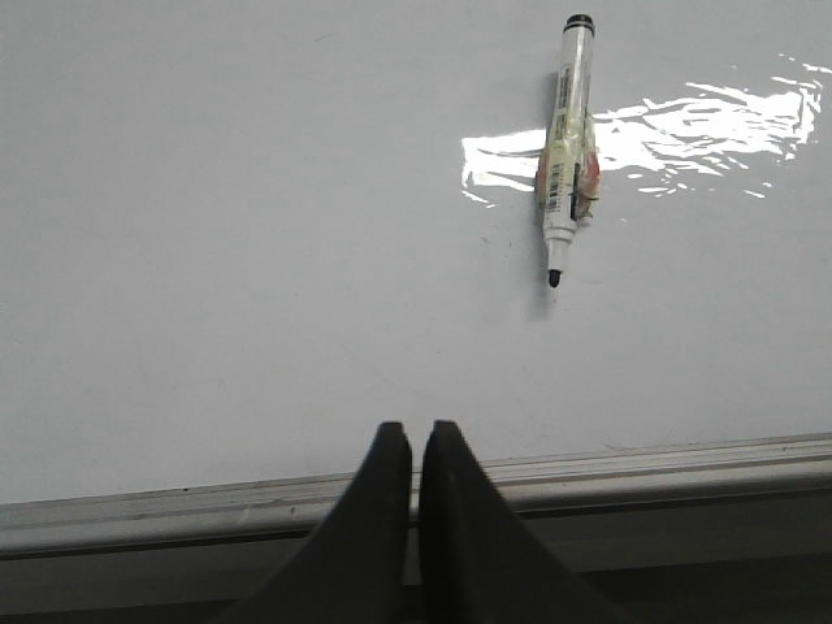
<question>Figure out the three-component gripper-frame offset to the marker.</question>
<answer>Right 72 millimetres; up 19 millimetres; forward 197 millimetres</answer>
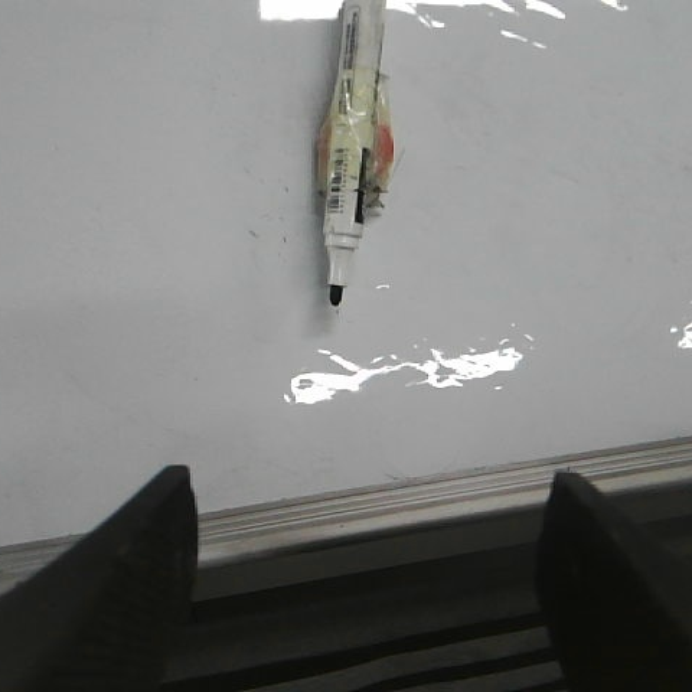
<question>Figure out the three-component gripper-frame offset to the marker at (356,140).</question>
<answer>Left 3 millimetres; up 41 millimetres; forward 167 millimetres</answer>
